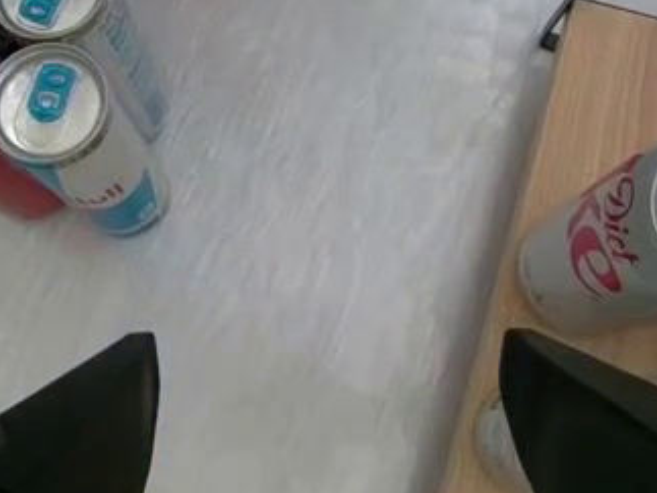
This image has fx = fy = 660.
<question>The spot at (574, 68) is how far from the camera? Reply in plain English.</question>
<answer>The z-distance from the camera to the spot at (574, 68) is 0.370 metres.</answer>
<question>The spot at (387, 457) is how far from the camera? Reply in plain English.</question>
<answer>The z-distance from the camera to the spot at (387, 457) is 0.367 metres.</answer>
<question>The spot at (224, 47) is how far from the camera? Reply in plain English.</question>
<answer>The z-distance from the camera to the spot at (224, 47) is 0.413 metres.</answer>
<question>The spot at (11, 302) is how far from the camera? Reply in plain English.</question>
<answer>The z-distance from the camera to the spot at (11, 302) is 0.372 metres.</answer>
<question>The spot at (346, 235) is how far from the camera? Reply in plain English.</question>
<answer>The z-distance from the camera to the spot at (346, 235) is 0.392 metres.</answer>
